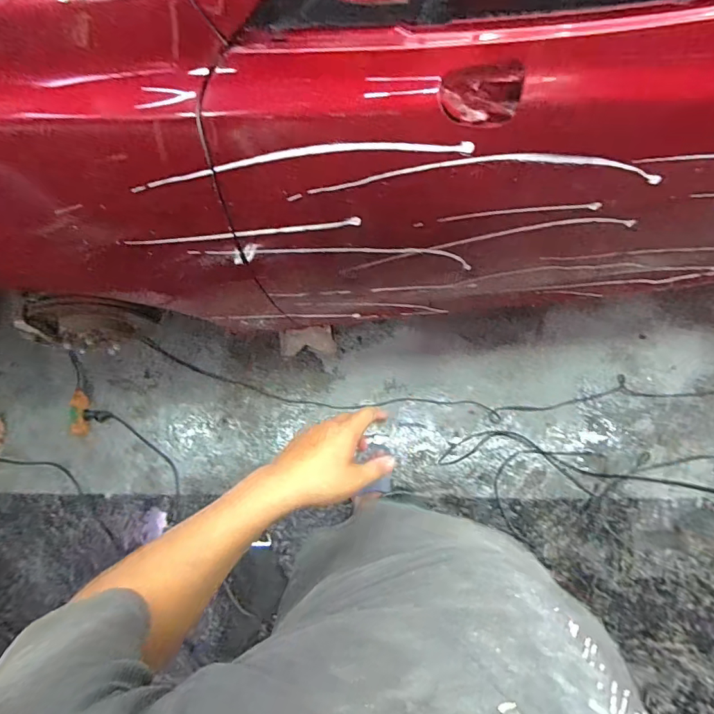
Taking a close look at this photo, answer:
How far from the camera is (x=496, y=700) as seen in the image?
25.7cm

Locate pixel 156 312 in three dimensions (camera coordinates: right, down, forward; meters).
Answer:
(-0.605, -0.135, 1.345)

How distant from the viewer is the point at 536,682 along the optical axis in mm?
290

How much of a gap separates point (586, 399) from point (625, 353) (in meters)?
0.219

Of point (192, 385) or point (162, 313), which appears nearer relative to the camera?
point (162, 313)

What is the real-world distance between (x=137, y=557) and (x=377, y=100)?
0.537 m

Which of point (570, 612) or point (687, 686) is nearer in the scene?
point (570, 612)

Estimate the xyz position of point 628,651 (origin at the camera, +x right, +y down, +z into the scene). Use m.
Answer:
(0.765, 0.828, 1.254)

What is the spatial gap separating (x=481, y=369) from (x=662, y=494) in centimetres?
65.6

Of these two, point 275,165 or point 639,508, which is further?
point 639,508

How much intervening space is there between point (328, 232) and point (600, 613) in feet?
4.386

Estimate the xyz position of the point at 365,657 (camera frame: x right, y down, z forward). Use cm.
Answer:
(0.5, 17.0, 25.2)

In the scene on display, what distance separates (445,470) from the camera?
138.9 centimetres

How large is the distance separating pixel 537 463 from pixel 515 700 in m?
1.215

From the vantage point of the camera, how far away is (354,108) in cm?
51.6

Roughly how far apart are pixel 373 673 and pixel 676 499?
1.496 m

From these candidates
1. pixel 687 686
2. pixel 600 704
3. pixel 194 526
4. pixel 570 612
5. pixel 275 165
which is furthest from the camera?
pixel 687 686

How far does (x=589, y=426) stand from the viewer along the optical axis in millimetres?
1397

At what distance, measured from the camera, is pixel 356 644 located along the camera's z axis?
0.859ft

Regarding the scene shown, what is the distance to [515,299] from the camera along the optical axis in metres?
1.445

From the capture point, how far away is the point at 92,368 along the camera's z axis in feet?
4.862

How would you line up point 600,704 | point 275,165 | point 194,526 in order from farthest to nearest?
point 275,165 → point 194,526 → point 600,704

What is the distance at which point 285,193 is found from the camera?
1.920ft
